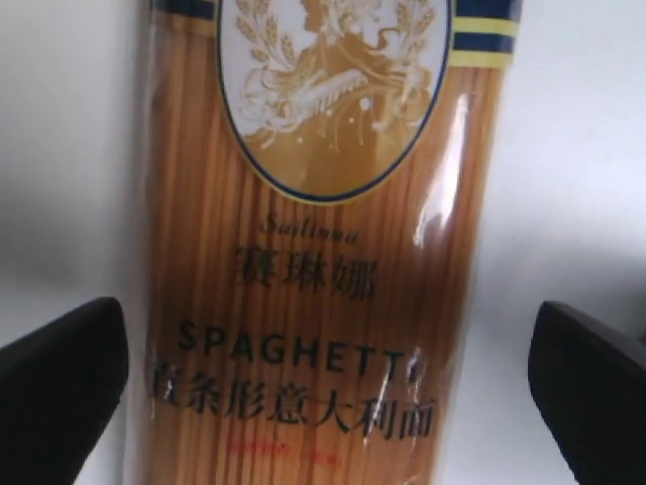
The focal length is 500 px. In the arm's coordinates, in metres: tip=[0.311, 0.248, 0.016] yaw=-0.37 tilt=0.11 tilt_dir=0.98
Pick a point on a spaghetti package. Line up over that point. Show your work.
Spaghetti package: at (321, 130)
Spot straight below the gripper: (327, 352)
Offset right in the image: about -0.003 m
Offset up in the image: about 0.054 m
Image right, in the arm's axes = (cos(yaw), sin(yaw)) = (cos(-0.37), sin(-0.37)) = (0.932, -0.362)
Image up, in the arm's axes = (-sin(yaw), cos(yaw)) = (0.362, 0.932)
Move = offset right * image right + offset up * image up = -0.003 * (0.932, -0.362) + 0.054 * (0.362, 0.932) = (0.017, 0.051) m
Target = tip + move = (0.311, 0.248) + (0.017, 0.051) = (0.328, 0.299) m
Length of the move = sqrt(0.017^2 + 0.051^2) = 0.054 m
Lined up before the move (within 0.02 m)? 0.054 >= 0.02, so no
